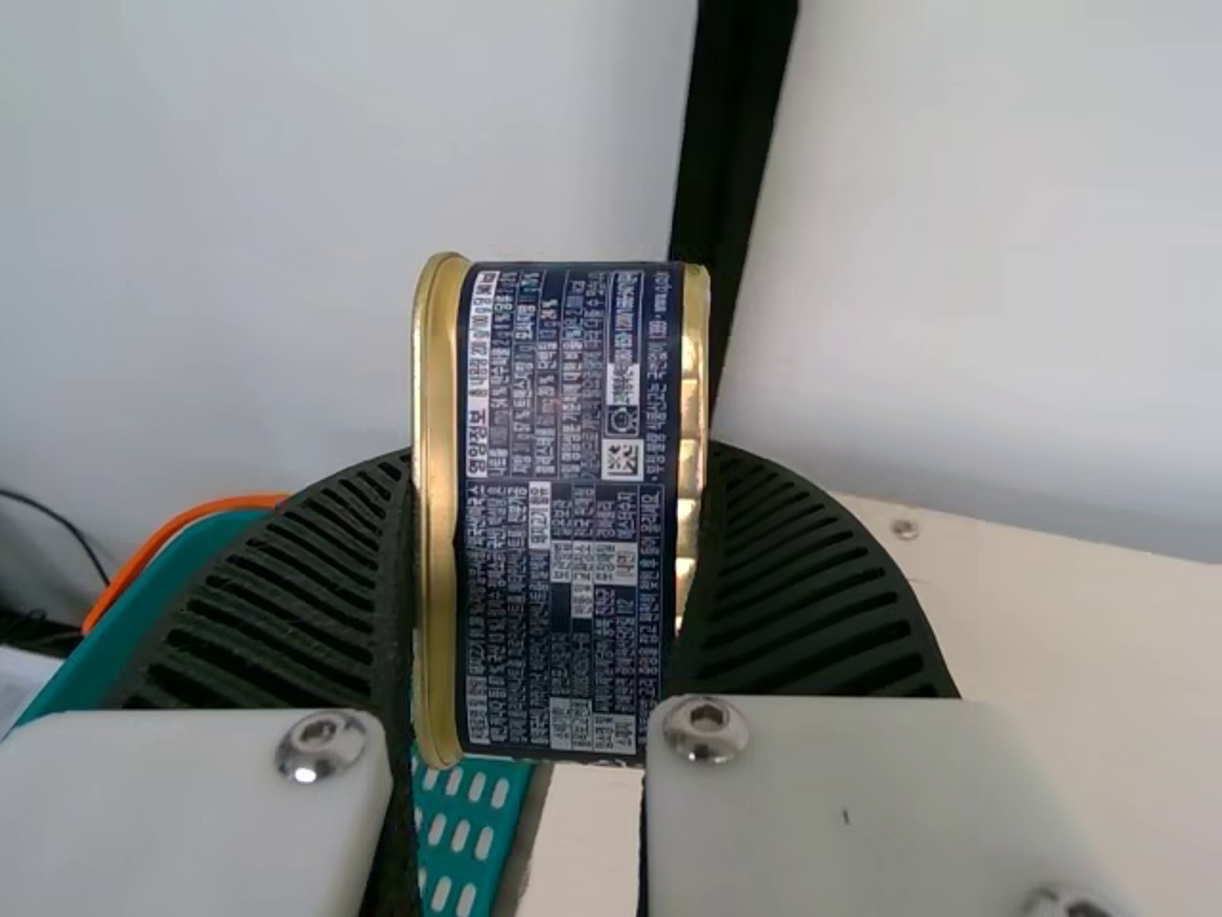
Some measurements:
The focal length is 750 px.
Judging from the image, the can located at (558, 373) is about 3.1 inches long.
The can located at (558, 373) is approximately 1.7 inches in width.
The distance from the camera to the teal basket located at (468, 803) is 13.7 inches.
